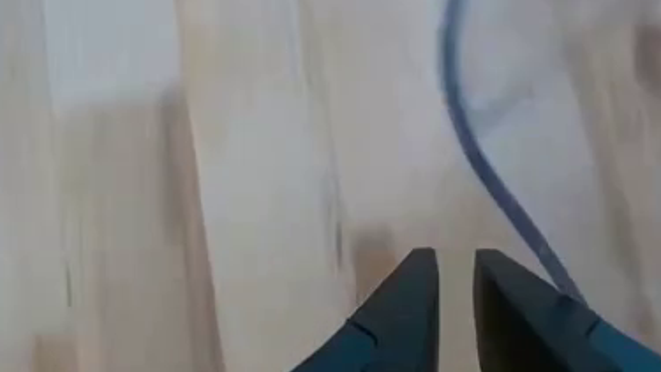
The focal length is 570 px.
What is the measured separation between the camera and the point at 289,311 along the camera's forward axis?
0.181 meters

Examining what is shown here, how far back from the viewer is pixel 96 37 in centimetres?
20.0

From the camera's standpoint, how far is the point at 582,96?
0.582 ft

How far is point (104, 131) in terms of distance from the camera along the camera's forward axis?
19.6cm

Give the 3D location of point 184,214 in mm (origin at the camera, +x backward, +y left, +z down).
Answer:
(-189, 45, 9)

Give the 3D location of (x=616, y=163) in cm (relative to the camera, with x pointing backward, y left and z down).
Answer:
(-17.3, -9.2, -0.7)

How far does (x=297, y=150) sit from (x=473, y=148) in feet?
0.185

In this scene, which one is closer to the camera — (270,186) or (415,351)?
(415,351)

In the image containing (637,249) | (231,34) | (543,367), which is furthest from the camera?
(231,34)

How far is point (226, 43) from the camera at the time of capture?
19.5 cm

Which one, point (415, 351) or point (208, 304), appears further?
point (208, 304)

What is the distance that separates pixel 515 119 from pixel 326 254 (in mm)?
74

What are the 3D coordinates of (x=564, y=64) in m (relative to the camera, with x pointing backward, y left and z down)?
(-0.179, -0.077, -0.040)

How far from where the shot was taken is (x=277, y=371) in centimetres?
17.9

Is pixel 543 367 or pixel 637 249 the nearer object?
pixel 543 367

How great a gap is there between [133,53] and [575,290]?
162mm

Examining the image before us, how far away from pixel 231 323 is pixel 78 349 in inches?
1.86

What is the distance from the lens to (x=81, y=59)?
200mm

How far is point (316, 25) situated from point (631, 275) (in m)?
0.130

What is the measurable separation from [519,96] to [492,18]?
2.8 centimetres

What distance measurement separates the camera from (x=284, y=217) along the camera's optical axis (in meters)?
0.184

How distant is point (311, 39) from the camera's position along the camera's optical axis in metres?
0.191

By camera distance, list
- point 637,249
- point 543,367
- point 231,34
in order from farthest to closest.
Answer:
1. point 231,34
2. point 637,249
3. point 543,367
